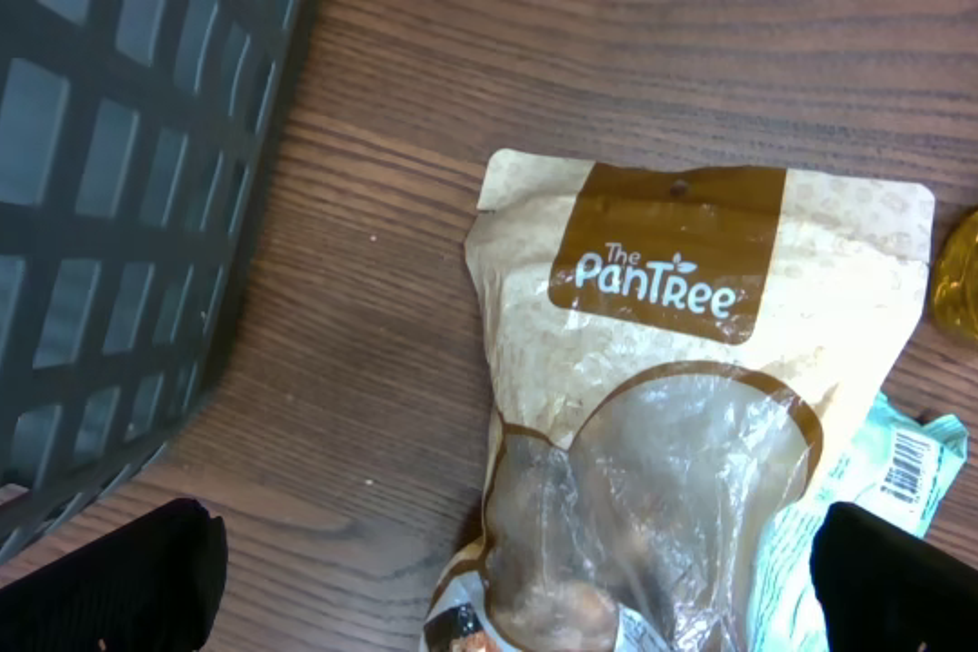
What's the approach-axis offset to the teal packet from the fingertips (centimetres)?
Answer:
9.9 centimeters.
whats the distance gripper tips -> the tan PanTree snack bag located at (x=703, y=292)
(in centimetres)
Answer:
12.8 centimeters.
If you want to line up with the teal packet, is it a left or a right move?
Answer:
Right.
